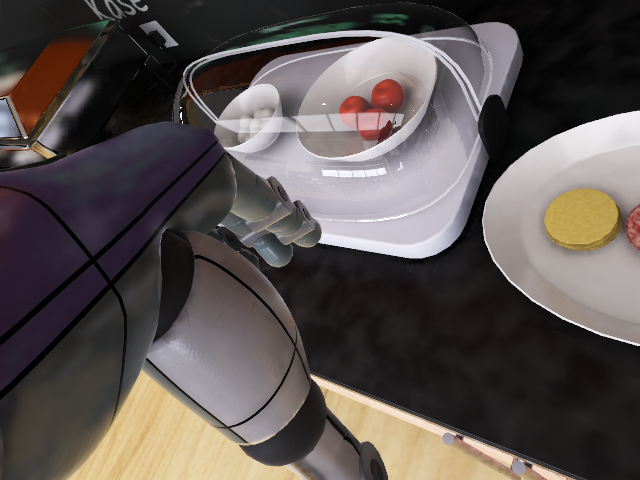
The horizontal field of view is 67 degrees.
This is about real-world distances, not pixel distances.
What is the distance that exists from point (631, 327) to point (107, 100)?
1119 millimetres

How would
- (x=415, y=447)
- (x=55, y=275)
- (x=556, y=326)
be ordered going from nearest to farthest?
(x=55, y=275) < (x=556, y=326) < (x=415, y=447)

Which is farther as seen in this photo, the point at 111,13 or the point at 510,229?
the point at 111,13

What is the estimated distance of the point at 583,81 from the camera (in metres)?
0.635

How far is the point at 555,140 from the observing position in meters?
0.570

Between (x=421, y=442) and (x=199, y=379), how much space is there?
1473 millimetres

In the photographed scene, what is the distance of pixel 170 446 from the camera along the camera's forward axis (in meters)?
1.902

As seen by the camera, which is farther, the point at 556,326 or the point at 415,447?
the point at 415,447

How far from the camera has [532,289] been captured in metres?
0.503

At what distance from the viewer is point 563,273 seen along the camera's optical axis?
1.700 feet

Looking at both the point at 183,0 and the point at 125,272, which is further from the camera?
the point at 183,0

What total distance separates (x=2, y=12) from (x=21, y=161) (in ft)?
2.240

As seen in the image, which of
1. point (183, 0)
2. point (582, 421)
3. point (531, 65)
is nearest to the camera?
point (582, 421)

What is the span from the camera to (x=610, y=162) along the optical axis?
0.549m

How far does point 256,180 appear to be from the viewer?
0.160 m

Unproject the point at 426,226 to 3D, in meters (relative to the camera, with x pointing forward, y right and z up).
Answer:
(0.599, 0.132, 0.017)

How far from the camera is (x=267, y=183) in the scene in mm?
173

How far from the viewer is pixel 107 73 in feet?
3.695

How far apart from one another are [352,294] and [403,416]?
650 millimetres

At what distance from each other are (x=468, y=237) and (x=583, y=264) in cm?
13.7

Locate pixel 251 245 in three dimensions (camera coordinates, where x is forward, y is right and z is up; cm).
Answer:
(21.7, -3.1, -0.2)

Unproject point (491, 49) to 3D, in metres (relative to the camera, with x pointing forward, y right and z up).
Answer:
(0.689, 0.244, 0.271)

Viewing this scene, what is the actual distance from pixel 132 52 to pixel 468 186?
93.2 cm
